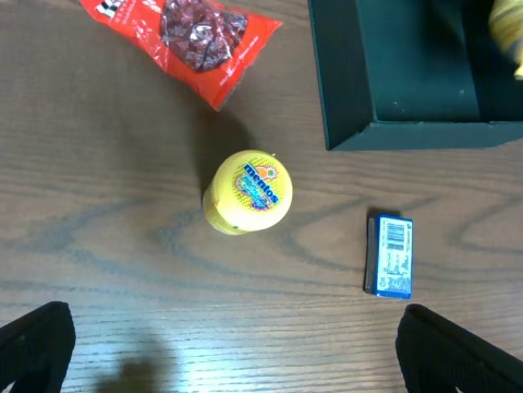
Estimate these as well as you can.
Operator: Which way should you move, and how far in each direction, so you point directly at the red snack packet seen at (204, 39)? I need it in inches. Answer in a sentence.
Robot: To aim the arm at the red snack packet seen at (204, 39), jog it 1.0 in to the left and 2.3 in up.
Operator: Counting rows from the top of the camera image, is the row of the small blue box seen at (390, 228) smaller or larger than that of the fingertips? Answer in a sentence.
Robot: The row number is smaller for the small blue box seen at (390, 228).
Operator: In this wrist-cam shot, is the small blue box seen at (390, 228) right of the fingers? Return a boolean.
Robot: true
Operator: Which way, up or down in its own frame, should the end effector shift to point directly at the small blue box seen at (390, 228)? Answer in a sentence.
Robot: In gripper coordinates, pointing straight at the small blue box seen at (390, 228) requires the gripper to move down.
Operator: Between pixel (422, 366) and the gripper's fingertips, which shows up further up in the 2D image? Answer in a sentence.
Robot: In the 2D image, the gripper's fingertips appear further up.
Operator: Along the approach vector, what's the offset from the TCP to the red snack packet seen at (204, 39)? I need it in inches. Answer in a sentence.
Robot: Depth-wise, along the approach, the red snack packet seen at (204, 39) lies in front of the fingers by 10.9 in.
